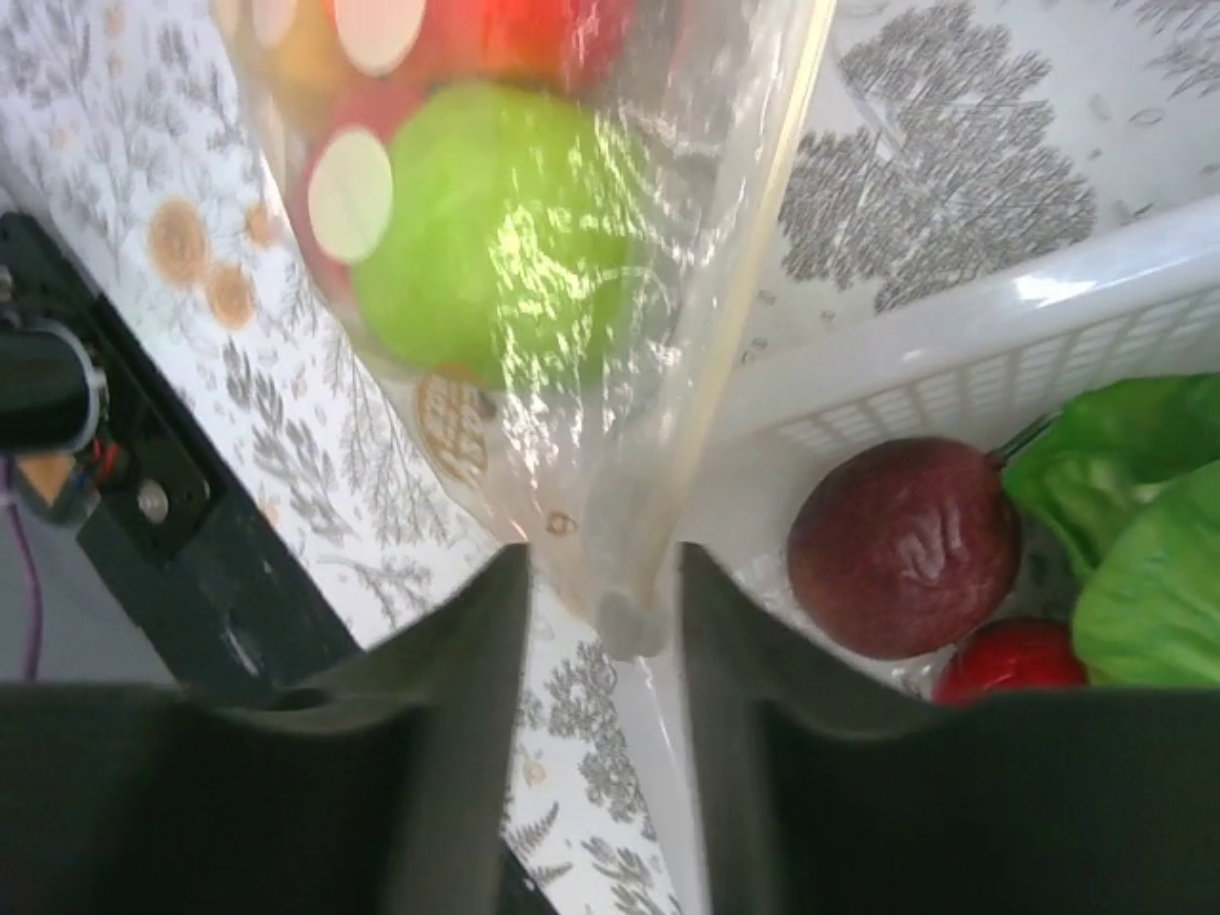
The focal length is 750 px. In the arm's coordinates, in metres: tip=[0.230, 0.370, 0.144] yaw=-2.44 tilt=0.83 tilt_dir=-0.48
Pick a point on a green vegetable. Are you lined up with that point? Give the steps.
Green vegetable: at (1125, 439)
Spot straight below the gripper: (626, 548)
Gap right in the image ≈ 0.105 m
Gap up in the image ≈ 0.020 m
Image right, in the arm's axes = (cos(yaw), sin(yaw)) = (cos(-2.44), sin(-2.44)) = (-0.764, -0.645)
Image up, in the arm's axes = (-sin(yaw), cos(yaw)) = (0.645, -0.764)
Move = gap right * image right + gap up * image up = 0.105 * (-0.764, -0.645) + 0.020 * (0.645, -0.764) = (-0.067, -0.083) m
Target = tip + move = (0.230, 0.370) + (-0.067, -0.083) = (0.163, 0.287) m
Length of the move = sqrt((-0.067)^2 + (-0.083)^2) = 0.107 m
Lined up (within 0.02 m)? 0.107 >= 0.02, so no
